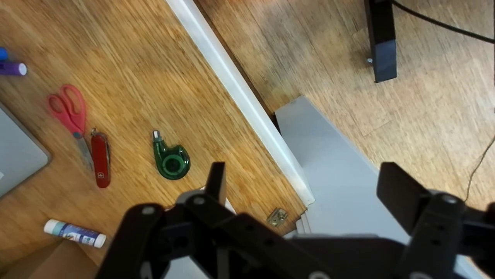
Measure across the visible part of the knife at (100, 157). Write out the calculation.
Physical size ≈ 9.0 cm
Edge pixels: (99, 132), (102, 188)
Apparent size = √((102 - 99)² + (188 - 132)²) = 56 px
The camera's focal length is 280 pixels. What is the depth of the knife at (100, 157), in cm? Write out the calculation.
Distance from the camera = focal length × physical size / apparent size = 280 × 9.0 / 56 = 45.0 cm
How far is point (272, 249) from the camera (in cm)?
8.2
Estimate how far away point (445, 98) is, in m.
1.146
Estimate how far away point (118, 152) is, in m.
0.448
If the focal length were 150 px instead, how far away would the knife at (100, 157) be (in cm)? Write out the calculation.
Distance from the camera = focal length × physical size / apparent size = 150 × 9.0 / 56 = 24.1 cm
